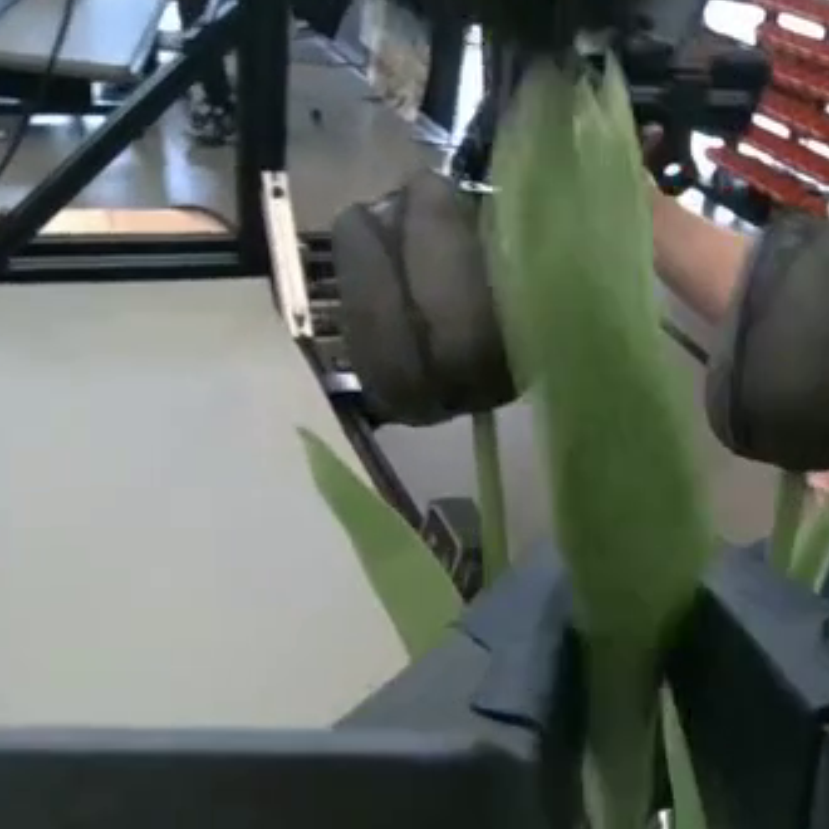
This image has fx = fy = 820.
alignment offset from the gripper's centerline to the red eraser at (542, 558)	Not in view
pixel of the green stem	(596, 443)
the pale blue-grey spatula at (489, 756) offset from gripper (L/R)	Not found
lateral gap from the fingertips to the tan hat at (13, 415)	Tan hat not visible
